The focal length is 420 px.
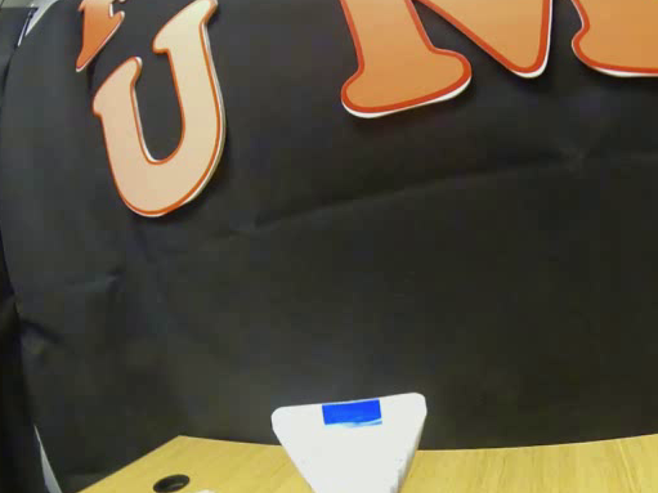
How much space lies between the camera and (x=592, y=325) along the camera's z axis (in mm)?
294

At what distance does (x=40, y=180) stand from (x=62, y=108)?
16.0cm

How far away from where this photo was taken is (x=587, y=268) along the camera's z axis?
0.293m

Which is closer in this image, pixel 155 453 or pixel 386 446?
pixel 386 446

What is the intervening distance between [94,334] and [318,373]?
0.420 m

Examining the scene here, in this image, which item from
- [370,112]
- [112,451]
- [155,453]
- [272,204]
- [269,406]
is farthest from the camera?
[112,451]

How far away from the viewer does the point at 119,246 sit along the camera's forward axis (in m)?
0.576

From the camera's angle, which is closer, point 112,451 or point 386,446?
point 386,446

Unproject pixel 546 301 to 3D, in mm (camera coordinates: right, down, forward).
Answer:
(186, 46, 314)

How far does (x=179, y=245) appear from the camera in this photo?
1.666ft

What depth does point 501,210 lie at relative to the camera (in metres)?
0.324

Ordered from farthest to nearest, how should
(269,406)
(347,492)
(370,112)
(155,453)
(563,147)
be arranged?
(155,453), (269,406), (370,112), (563,147), (347,492)

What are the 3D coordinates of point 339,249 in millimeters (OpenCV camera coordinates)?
(10, 2, 402)

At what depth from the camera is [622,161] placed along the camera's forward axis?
10.50 inches

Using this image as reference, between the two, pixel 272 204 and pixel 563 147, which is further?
pixel 272 204

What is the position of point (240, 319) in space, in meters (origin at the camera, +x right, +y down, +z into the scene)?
(-0.107, 0.096, 0.477)

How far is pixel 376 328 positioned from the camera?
395 millimetres

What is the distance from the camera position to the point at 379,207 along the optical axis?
376 mm

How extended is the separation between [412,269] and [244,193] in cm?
20.7

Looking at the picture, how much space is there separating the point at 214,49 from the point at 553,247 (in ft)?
1.471

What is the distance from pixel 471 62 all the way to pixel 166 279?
465 millimetres

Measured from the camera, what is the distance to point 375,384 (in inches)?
15.94

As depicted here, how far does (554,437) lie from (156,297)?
0.539 metres
